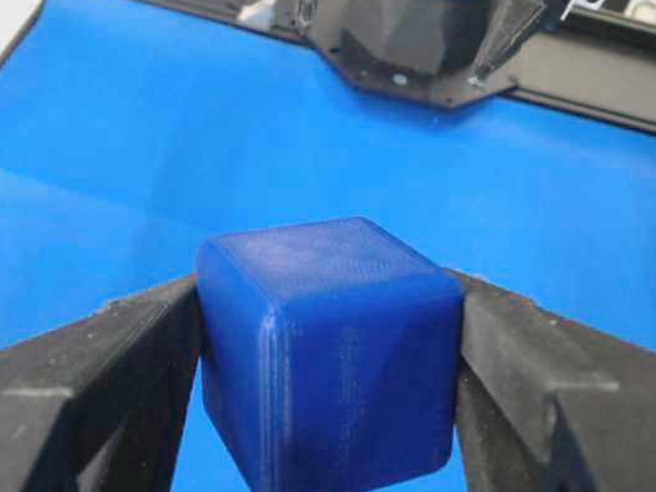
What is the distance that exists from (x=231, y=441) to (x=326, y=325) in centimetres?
3.3

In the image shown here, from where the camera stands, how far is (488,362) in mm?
117

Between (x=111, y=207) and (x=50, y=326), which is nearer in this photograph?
(x=50, y=326)

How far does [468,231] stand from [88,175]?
27.6 centimetres

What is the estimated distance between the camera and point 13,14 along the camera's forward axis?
2.204 ft

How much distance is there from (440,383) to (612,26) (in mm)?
771

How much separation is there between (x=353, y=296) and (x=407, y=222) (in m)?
0.476

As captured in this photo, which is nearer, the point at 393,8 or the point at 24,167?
the point at 24,167

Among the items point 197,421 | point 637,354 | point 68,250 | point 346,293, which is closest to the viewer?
point 637,354

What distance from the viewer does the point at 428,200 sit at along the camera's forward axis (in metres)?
0.619

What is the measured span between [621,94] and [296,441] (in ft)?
2.346

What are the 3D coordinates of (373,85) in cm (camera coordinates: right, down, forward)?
(3.7, -13.1, 67.2)

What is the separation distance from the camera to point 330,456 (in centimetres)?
13.3

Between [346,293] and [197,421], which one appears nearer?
[346,293]

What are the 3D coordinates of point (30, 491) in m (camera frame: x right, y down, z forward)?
(-0.030, 0.025, 0.083)

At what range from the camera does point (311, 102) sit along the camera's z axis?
665mm

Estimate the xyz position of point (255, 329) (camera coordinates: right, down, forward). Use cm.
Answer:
(-1.1, 1.3, 12.4)

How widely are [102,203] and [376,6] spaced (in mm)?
282

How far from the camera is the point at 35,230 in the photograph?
52.7 cm

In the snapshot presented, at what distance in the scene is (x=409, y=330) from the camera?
132mm

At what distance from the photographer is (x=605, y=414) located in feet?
0.273

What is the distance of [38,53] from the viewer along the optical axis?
636 mm

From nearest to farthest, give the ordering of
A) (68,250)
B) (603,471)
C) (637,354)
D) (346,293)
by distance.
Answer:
(603,471) < (637,354) < (346,293) < (68,250)
